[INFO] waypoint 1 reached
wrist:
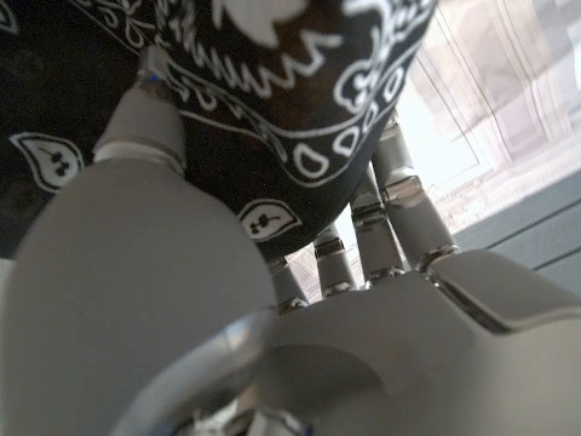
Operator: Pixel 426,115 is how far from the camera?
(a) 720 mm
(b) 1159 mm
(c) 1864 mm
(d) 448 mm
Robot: (d)
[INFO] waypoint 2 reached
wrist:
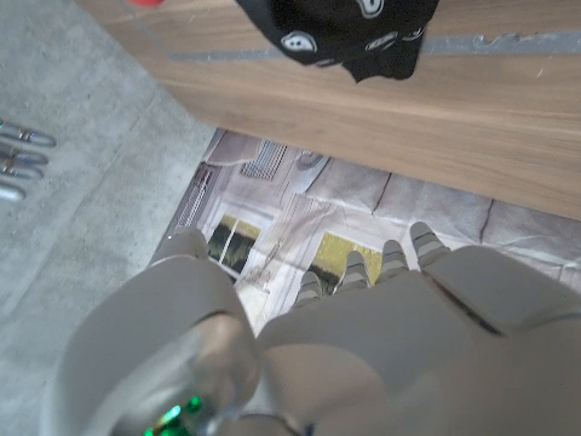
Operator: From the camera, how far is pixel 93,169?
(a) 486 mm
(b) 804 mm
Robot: (b)
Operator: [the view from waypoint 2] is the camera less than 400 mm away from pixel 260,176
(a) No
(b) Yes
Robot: (a)
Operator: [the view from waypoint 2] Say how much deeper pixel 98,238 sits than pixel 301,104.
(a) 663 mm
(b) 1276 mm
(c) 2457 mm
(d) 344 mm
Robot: (d)
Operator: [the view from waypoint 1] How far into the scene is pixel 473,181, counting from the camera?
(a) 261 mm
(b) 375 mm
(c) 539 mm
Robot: (c)
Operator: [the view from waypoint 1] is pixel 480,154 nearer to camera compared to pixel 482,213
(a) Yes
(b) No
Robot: (a)
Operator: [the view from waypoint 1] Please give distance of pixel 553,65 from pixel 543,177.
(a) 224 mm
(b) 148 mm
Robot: (a)
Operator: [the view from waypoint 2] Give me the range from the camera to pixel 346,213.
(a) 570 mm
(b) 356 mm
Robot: (a)
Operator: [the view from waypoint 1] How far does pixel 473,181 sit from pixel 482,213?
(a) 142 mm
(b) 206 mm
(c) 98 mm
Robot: (c)
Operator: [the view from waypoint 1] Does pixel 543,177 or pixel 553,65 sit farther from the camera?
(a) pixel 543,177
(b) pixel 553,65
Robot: (a)
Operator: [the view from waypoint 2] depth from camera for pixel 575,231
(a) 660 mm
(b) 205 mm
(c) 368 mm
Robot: (c)
